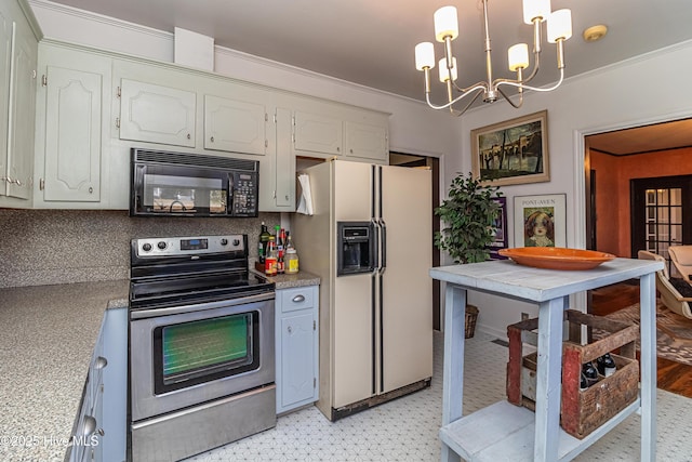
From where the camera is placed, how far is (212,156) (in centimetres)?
216

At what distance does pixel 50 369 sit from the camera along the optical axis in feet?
3.05

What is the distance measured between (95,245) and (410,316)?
2175mm

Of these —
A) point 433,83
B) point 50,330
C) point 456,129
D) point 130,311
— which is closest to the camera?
point 50,330

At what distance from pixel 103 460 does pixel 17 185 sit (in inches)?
54.9

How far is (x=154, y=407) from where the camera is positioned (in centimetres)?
174

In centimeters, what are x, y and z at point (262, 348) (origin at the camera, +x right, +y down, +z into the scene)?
(-51, 72, 204)

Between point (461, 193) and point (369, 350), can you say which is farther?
point (461, 193)

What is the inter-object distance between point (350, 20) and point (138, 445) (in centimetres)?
273

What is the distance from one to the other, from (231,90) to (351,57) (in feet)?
3.31

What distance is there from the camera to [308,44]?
2457 millimetres

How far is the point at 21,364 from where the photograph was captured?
3.14 ft

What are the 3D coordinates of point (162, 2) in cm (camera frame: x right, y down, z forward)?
(-110, -137, 200)

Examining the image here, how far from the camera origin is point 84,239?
6.83ft

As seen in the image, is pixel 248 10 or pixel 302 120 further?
pixel 302 120

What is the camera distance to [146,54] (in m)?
2.29

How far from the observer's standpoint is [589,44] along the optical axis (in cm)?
247

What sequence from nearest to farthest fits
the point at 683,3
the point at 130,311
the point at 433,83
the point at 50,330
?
the point at 50,330 → the point at 130,311 → the point at 683,3 → the point at 433,83

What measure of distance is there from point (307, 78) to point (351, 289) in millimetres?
1897

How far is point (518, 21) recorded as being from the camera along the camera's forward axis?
7.11 feet

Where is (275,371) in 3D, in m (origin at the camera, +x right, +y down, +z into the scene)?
(-0.45, 0.89, 2.11)

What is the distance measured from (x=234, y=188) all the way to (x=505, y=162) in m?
2.88

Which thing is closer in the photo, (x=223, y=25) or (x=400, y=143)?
(x=223, y=25)
